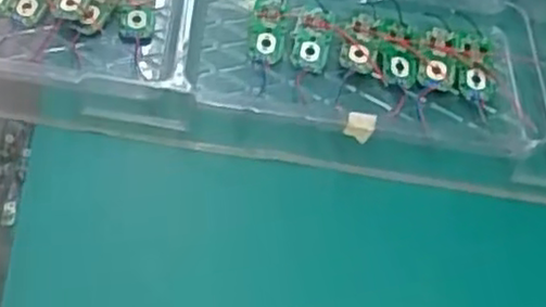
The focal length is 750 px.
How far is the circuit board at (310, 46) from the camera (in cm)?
38.8
